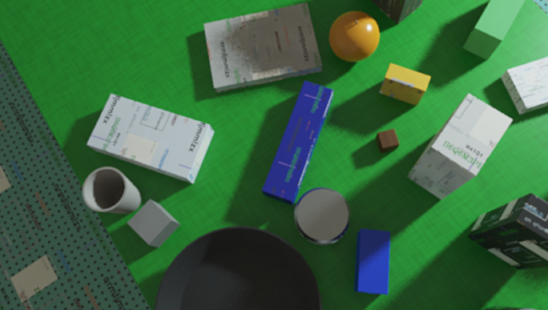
Tell me the distance from the viewpoint to the block near (387, 140). A rough figure will do. Use a full sentence. -> In this image, the depth of the block near (387, 140) is roughly 734 mm.
I need to know: is the box near (538, 84) over 1800 mm from the camera? Reply YES or NO. -> NO
Identify the one closer to the camera: point (339, 82) or point (477, 167). Use a full sentence. -> Looking at point (339, 82) and point (477, 167), what sits nearer the lens is point (477, 167).
Point (193, 179) from the box near (538, 84), distance? A rough figure will do. Use a full sentence. -> Taking depth into account, point (193, 179) and the box near (538, 84) are 574 mm apart.
Distance from point (280, 130) to point (339, 82)? A rough figure will do. Use a full sentence. -> Measured in 3D, the distance from point (339, 82) to point (280, 130) is 131 mm.
By what amount is point (7, 220) deeper than point (344, 2)? A rough figure will do. Use a full sentence. -> Along the optical axis, point (7, 220) is offset behind point (344, 2) by 638 mm.
Report the point-to-point distance between point (317, 226) and the block near (387, 140). A rough figure will do. Use a full sentence. -> In the real scene, point (317, 226) and the block near (387, 140) are separated by 175 mm, point to point.
Point (280, 130) is how far from the camera? A rough figure will do. Use a full sentence. -> Seen from the camera, point (280, 130) lies at a depth of 783 mm.
